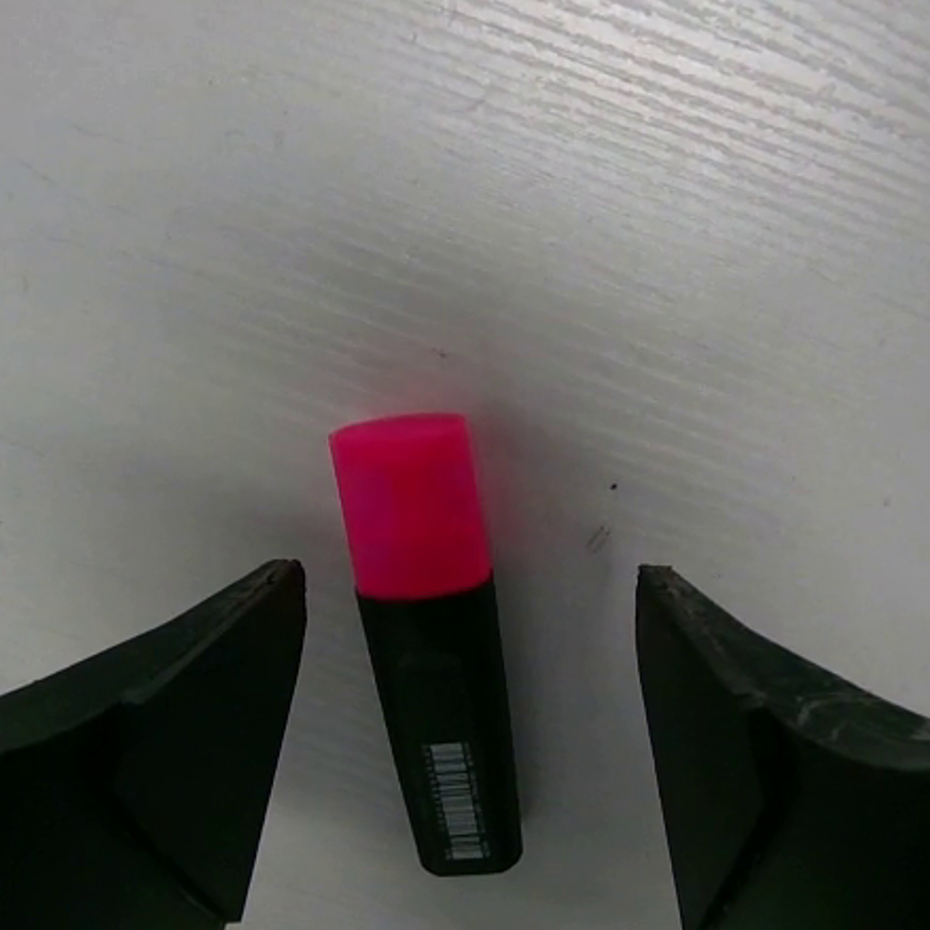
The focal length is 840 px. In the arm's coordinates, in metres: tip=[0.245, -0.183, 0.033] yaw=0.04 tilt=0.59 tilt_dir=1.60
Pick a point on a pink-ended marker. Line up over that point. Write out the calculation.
Pink-ended marker: pixel (433, 678)
Spot straight below the gripper: (466, 560)
Gap right in the image ≈ -0.007 m
Gap up in the image ≈ -0.026 m
Image right, in the arm's axes = (cos(yaw), sin(yaw)) = (cos(0.04), sin(0.04)) = (0.999, 0.040)
Image up, in the arm's axes = (-sin(yaw), cos(yaw)) = (-0.040, 0.999)
Move = gap right × image right + gap up × image up = -0.007 × (0.999, 0.040) + (-0.026) × (-0.040, 0.999) = (-0.006, -0.026) m
Goal = tip + move = (0.245, -0.183) + (-0.006, -0.026) = (0.239, -0.209) m
Distance to move = √((-0.006)² + (-0.026)²) = 0.027 m
Already lined up (within 0.02 m)? 0.027 ≥ 0.02, so no
